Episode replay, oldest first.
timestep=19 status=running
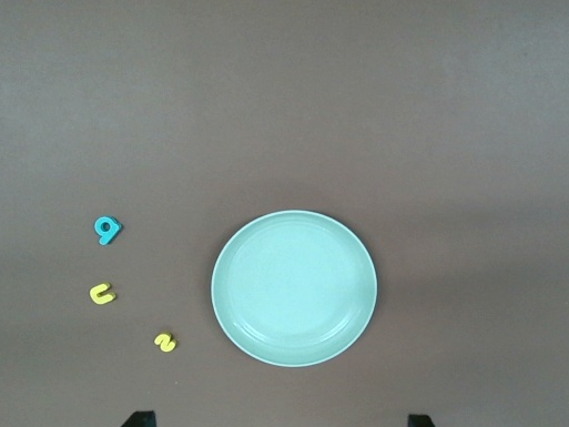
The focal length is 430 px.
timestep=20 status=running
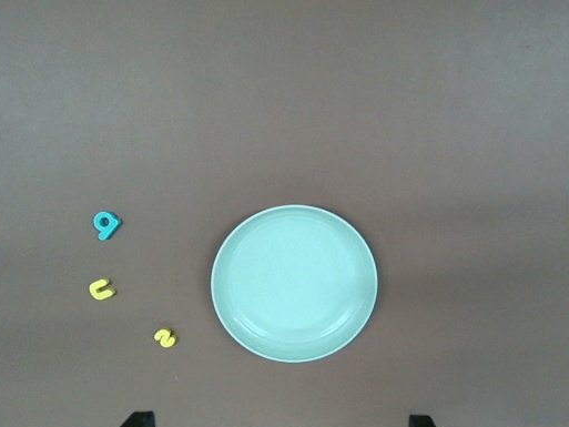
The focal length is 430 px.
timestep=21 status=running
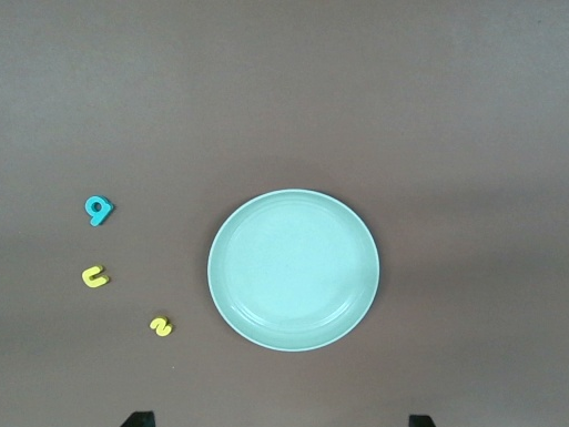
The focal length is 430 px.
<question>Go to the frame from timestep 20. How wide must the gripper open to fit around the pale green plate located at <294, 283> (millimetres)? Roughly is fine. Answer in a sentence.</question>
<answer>Edge to edge, the pale green plate located at <294, 283> spans 200 millimeters.</answer>
